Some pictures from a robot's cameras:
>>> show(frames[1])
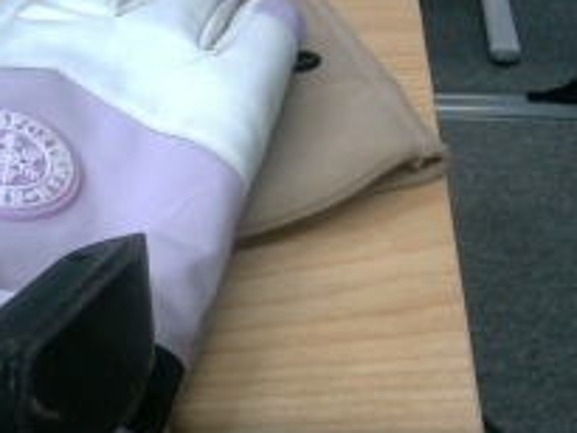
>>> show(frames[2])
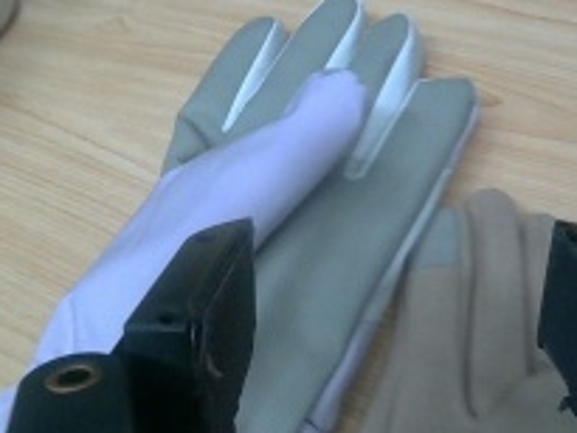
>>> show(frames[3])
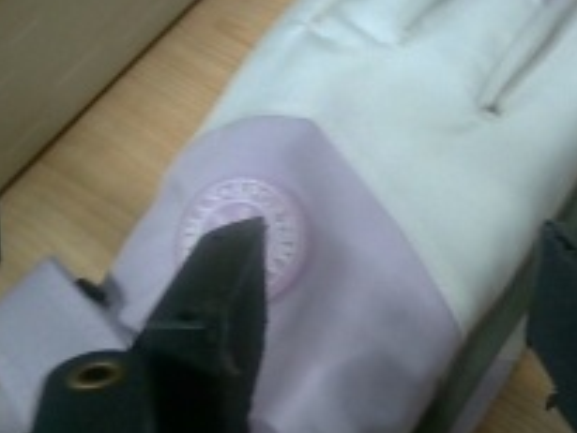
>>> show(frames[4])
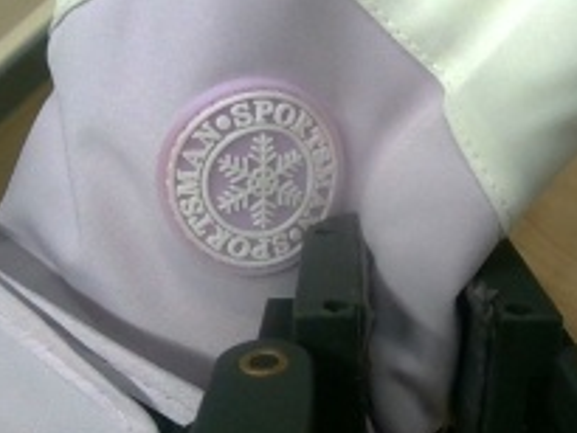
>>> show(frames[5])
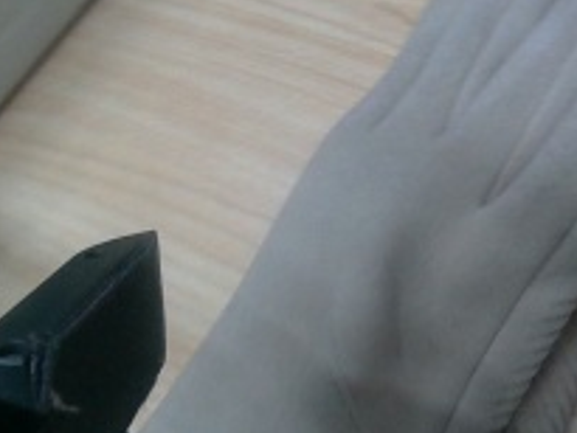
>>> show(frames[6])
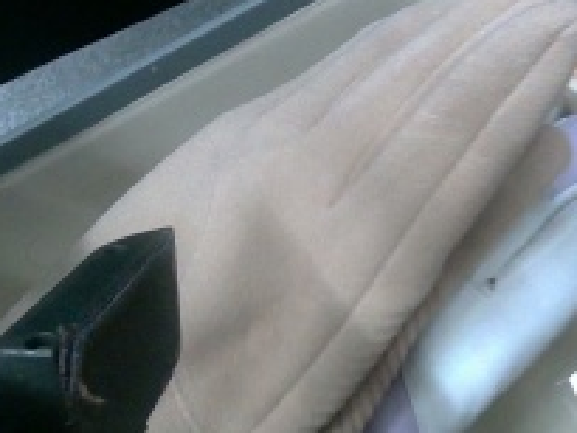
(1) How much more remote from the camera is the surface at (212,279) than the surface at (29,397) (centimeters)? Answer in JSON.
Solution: {"estimate_cm": 7.8}
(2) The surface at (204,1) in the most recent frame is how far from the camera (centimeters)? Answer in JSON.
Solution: {"estimate_cm": 114.6}
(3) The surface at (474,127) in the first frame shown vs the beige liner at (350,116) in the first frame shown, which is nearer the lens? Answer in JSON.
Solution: {"estimate": "beige liner at (350,116) in the first frame shown"}
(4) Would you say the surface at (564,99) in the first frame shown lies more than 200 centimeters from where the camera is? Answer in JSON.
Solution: {"estimate": false}
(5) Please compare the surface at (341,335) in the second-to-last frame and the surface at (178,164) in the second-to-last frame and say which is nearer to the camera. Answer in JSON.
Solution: {"estimate": "surface at (341,335) in the second-to-last frame"}
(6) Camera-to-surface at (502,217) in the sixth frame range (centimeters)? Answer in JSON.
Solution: {"estimate_cm": 16.0}
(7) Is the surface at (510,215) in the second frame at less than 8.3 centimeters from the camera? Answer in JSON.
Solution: {"estimate": false}
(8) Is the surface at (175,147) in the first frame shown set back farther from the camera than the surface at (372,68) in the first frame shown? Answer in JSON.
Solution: {"estimate": false}
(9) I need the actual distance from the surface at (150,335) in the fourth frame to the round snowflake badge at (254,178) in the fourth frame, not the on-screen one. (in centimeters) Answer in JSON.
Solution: {"estimate_cm": 3.2}
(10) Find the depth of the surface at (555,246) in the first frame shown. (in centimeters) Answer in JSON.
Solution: {"estimate_cm": 96.2}
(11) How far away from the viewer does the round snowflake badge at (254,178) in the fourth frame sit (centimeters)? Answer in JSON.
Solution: {"estimate_cm": 9.3}
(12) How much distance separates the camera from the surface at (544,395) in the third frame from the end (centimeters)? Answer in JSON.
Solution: {"estimate_cm": 7.4}
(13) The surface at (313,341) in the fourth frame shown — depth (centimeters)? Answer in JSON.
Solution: {"estimate_cm": 7.6}
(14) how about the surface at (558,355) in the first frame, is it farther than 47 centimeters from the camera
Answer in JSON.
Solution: {"estimate": true}
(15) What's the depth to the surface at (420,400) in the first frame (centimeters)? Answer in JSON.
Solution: {"estimate_cm": 13.3}
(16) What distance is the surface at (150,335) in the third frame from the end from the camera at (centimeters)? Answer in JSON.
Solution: {"estimate_cm": 10.1}
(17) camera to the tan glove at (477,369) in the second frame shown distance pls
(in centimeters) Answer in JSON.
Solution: {"estimate_cm": 17.7}
